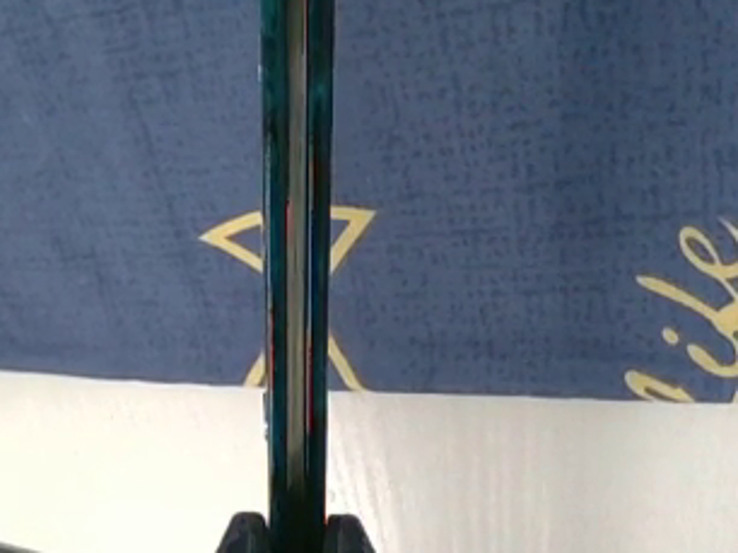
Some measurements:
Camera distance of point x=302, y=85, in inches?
4.5 in

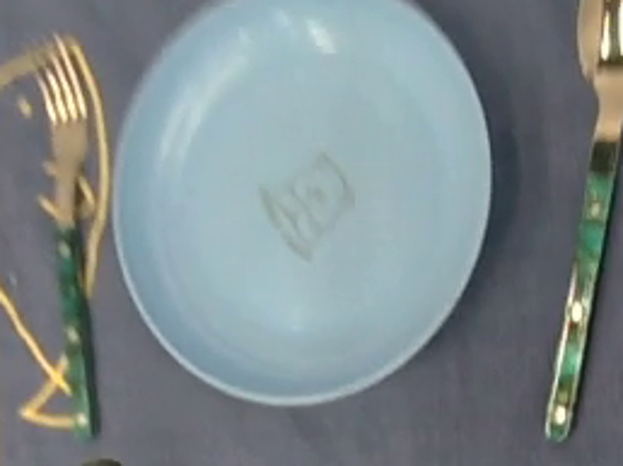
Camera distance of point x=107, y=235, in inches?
20.8 in

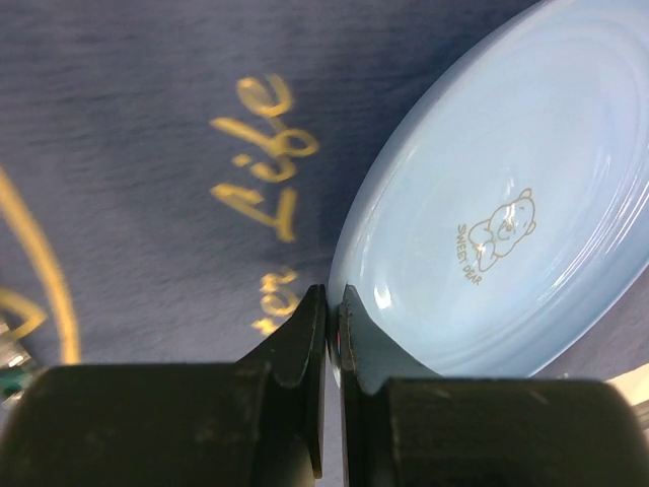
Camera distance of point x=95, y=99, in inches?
3.9 in

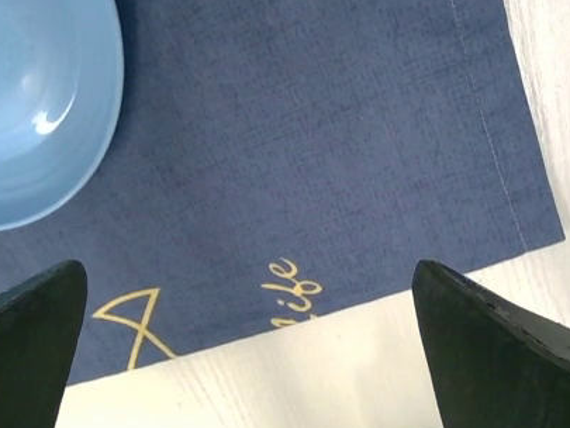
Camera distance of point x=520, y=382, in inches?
3.7 in

